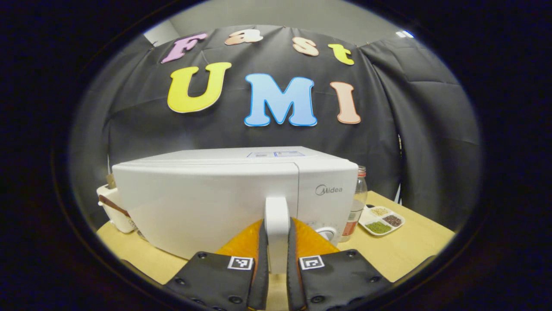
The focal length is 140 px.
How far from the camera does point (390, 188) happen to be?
795mm

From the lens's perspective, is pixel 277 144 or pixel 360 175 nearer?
pixel 360 175

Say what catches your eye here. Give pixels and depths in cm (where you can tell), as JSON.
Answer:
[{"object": "white microwave", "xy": [207, 194], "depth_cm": 13.9}, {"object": "glass bottle", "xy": [359, 198]}, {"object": "wooden table", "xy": [405, 255]}, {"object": "white container", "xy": [113, 207]}]

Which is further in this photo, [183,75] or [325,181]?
[183,75]

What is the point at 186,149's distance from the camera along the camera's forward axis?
21.74 inches

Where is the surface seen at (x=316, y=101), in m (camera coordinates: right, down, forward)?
(0.229, -0.347, 0.684)

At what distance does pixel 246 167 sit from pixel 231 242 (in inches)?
3.44

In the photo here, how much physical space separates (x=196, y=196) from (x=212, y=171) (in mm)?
43

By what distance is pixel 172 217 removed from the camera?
141 millimetres

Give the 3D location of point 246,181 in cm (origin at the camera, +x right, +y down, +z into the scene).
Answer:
(-3.1, 2.9, 13.9)

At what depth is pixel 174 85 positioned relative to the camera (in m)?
0.50

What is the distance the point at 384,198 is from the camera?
1.588 feet

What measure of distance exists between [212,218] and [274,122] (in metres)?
0.58

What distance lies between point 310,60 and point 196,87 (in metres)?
0.72

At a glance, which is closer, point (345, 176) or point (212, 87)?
point (345, 176)

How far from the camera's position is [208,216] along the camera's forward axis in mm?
143

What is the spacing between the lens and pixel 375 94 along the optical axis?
738 mm

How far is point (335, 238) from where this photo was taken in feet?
0.53
